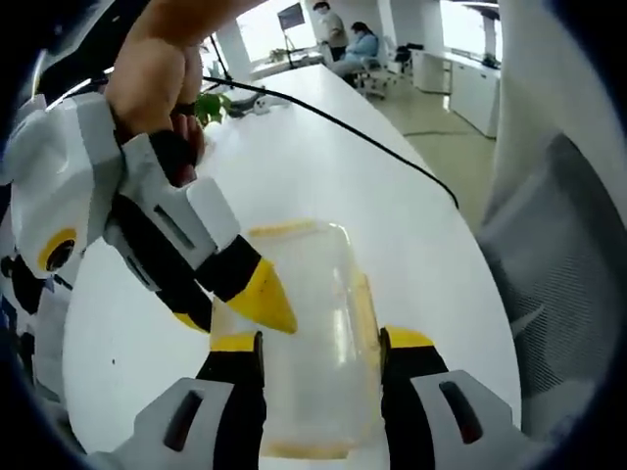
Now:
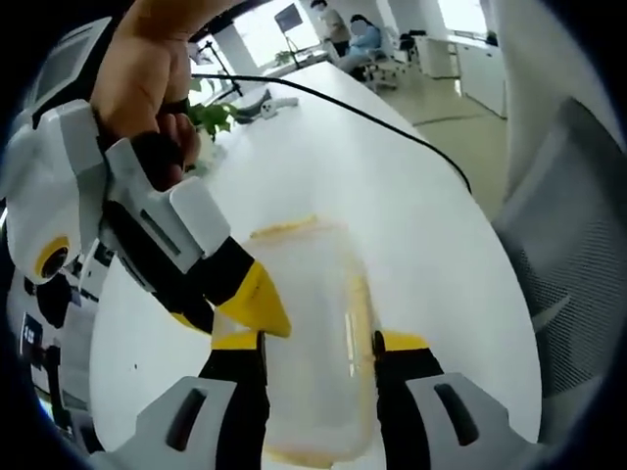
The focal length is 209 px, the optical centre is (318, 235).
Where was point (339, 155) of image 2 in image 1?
[334, 160]
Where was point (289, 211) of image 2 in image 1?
[282, 210]
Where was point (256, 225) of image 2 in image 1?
[251, 222]
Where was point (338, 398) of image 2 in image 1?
[334, 395]
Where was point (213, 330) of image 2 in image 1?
[211, 330]
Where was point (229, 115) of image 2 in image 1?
[222, 106]
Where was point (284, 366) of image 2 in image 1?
[278, 365]
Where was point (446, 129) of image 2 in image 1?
[432, 144]
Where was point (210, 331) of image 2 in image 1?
[209, 330]
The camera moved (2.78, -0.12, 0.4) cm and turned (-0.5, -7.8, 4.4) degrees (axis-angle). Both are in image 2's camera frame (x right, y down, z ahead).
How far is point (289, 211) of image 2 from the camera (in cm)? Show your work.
Match in image 1: (282, 210)
Lens distortion: small
Without the rotation = (282, 210) rotated by (0.5, 7.8, -4.4) degrees = (309, 210)
Shift in x = 309 - 289 = 20 px
Pixels from centre = 309 - 318 = -9 px
Depth = (focal length * move right - pixels from centre * move ahead) / shift = (209 * 2.78 - (-9) * 0.4) / 20 = (581.02 - (-3.6)) / 20 = 584.62 / 20 = 29.2 cm
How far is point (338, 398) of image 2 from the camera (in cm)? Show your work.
Match in image 1: (334, 395)
Lens distortion: too large to triangulate
Depth ~ 14.0 cm
